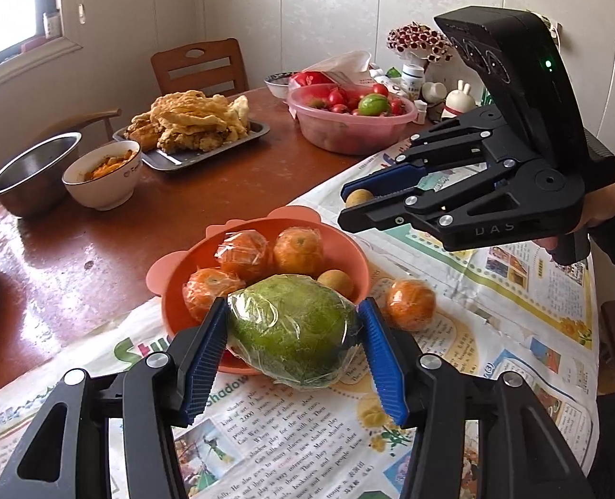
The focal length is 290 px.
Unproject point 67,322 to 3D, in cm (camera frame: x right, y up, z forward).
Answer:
(-21.0, -6.9, 19.1)

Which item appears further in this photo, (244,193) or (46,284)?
(244,193)

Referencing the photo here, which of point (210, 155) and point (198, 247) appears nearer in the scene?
point (198, 247)

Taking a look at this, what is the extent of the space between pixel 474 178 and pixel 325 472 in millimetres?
185

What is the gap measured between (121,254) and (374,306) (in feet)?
0.849

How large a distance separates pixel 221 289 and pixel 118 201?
0.231m

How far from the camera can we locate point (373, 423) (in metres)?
0.158

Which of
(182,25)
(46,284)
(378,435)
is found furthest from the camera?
(182,25)

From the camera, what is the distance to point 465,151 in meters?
0.169

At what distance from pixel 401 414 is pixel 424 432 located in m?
0.012

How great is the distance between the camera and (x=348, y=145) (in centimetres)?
39.9

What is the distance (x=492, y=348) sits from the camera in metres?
0.192

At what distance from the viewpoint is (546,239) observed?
149mm

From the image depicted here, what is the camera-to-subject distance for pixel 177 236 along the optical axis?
0.281 metres

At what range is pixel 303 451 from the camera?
0.144 metres

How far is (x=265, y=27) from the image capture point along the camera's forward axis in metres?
0.920

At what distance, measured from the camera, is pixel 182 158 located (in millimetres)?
401

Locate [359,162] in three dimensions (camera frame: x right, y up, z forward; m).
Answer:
(0.070, 0.114, 0.371)

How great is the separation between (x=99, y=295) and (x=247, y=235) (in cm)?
15.1

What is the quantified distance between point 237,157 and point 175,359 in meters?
0.373

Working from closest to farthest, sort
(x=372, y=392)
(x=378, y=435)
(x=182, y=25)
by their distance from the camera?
(x=378, y=435) → (x=372, y=392) → (x=182, y=25)

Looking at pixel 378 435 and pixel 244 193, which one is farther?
pixel 244 193

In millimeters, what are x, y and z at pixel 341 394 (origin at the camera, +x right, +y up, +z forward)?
(23, -94, 173)
